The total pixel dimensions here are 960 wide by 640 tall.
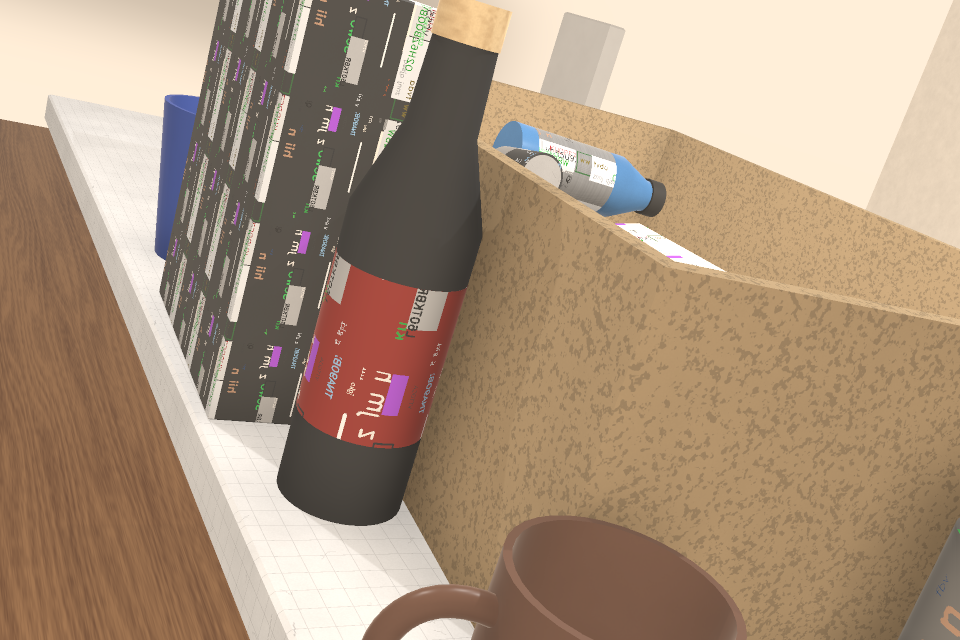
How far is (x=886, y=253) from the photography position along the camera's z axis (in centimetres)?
73.2

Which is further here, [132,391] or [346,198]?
[132,391]

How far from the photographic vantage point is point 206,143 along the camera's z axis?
1.894 feet

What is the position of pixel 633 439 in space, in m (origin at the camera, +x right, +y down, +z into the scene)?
(0.053, 0.041, 0.344)

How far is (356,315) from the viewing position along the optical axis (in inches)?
16.48

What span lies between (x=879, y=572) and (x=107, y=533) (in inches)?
66.44

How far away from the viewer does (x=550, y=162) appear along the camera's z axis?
2.221 feet

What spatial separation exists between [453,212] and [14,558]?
1.579 m

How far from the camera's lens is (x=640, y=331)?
1.075 feet

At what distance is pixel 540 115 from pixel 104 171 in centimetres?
39.7

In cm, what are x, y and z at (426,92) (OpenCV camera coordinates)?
(-2.2, -9.3, 40.6)

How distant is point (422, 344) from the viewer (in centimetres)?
42.5

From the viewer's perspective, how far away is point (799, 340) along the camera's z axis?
35.4 cm

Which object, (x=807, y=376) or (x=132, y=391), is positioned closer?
(x=807, y=376)

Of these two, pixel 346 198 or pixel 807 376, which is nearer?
pixel 807 376

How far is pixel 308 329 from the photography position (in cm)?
50.5

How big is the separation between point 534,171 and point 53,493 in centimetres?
157.0
